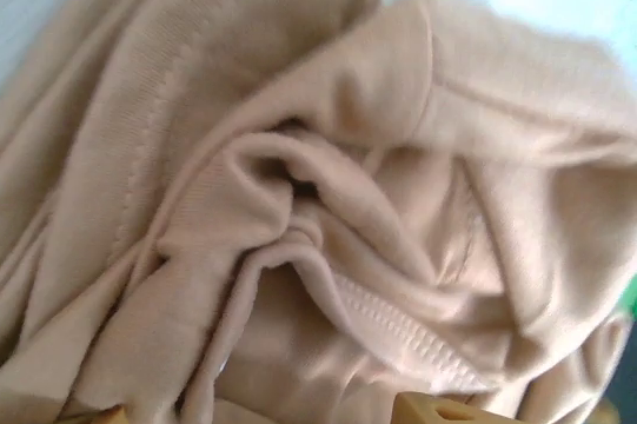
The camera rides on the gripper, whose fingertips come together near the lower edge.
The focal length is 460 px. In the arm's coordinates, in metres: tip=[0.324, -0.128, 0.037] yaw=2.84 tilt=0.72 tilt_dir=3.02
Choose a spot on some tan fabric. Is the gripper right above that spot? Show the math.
Tan fabric: pixel (258, 203)
Where the gripper would land: (214, 379)
Gap right in the picture ≈ 0.006 m
Gap up in the picture ≈ 0.042 m
Picture right, in the arm's axes = (cos(yaw), sin(yaw)) = (cos(2.84), sin(2.84)) = (-0.955, 0.297)
Picture up, in the arm's axes = (-sin(yaw), cos(yaw)) = (-0.297, -0.955)
Move = gap right × picture right + gap up × picture up = 0.006 × (-0.955, 0.297) + 0.042 × (-0.297, -0.955) = (-0.018, -0.038) m
Goal = tip + move = (0.324, -0.128) + (-0.018, -0.038) = (0.306, -0.166) m
Length of the move = √((-0.018)² + (-0.038)²) = 0.042 m
Lined up (within 0.02 m)? 0.042 ≥ 0.02, so no
